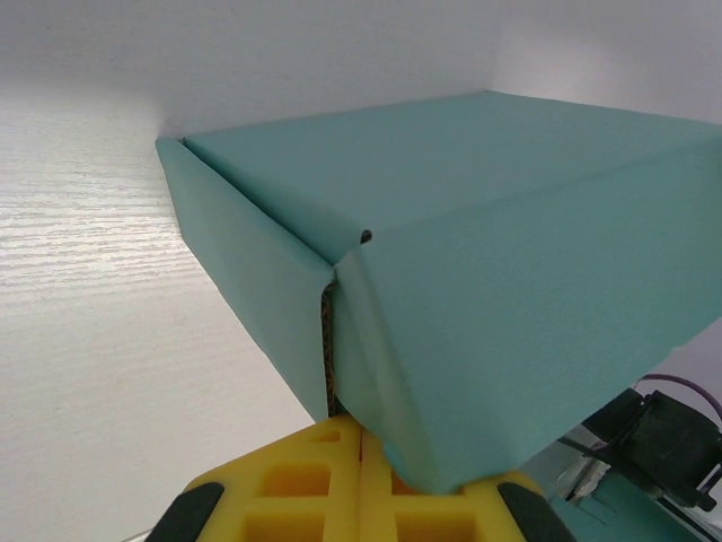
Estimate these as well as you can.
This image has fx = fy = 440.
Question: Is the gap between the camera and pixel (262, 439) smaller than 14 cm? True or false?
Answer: false

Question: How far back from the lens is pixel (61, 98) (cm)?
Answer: Depth: 11.6 cm.

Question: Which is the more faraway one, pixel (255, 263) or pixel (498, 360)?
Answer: I think pixel (255, 263).

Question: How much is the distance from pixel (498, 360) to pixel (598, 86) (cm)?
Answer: About 26.7 cm, straight-line.

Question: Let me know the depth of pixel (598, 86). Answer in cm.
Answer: Roughly 26.8 cm from the viewpoint.

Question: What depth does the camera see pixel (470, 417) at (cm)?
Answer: About 6.5 cm from the camera.

